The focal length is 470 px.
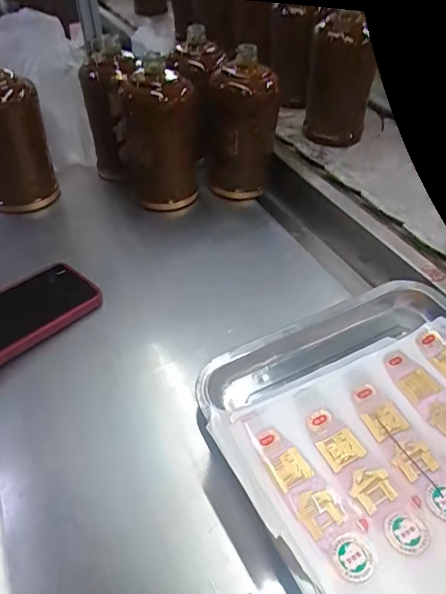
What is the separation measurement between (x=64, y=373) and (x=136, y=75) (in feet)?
1.330

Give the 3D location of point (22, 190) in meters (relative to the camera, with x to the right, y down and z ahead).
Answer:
(-0.272, -0.145, 0.631)

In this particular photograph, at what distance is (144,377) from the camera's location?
428 millimetres

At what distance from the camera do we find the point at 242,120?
0.598 metres

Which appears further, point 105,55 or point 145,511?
point 105,55

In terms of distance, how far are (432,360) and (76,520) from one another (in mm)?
325

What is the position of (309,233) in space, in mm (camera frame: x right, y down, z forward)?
(112, -83, 607)

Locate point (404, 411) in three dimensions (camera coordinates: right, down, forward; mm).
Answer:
(151, 96, 390)

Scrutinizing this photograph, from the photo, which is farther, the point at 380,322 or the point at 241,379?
the point at 380,322

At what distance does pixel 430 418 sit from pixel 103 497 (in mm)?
268

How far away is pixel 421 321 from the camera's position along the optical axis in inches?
17.81

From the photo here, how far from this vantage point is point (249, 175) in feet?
2.118

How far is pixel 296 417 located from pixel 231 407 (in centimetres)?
5.4

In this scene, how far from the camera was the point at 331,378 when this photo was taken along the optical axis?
0.415 metres

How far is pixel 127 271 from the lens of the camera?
57.7 cm

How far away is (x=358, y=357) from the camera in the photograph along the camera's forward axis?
0.429m

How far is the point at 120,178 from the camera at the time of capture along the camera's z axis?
0.683 metres

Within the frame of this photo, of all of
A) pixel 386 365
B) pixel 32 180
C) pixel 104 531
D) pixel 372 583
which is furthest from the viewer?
pixel 32 180

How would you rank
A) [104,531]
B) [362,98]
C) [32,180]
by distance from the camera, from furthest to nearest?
[362,98] > [32,180] > [104,531]

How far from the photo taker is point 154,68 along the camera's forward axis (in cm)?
57.4

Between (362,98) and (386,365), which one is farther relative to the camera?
(362,98)

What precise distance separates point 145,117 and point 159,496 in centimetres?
43.9

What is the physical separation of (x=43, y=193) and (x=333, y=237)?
39.8 cm
